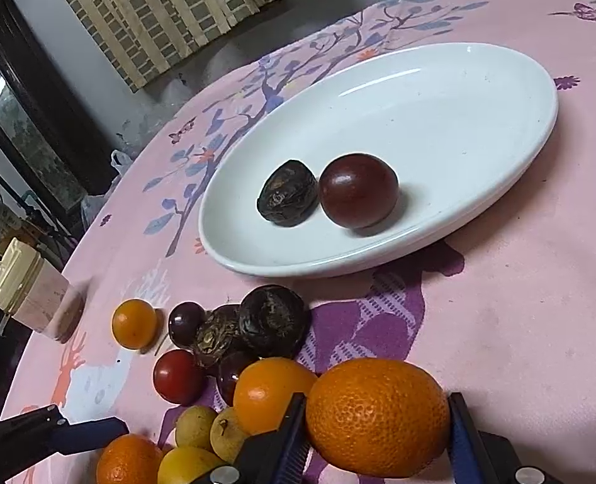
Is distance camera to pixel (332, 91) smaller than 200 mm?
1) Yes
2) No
2

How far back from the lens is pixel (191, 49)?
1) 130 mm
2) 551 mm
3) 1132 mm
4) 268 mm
3

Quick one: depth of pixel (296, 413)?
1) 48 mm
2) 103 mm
2

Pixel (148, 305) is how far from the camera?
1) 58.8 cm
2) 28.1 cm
2

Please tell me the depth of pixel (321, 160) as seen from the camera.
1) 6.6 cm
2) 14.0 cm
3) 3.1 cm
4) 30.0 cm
4

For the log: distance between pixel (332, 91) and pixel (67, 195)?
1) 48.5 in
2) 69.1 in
2

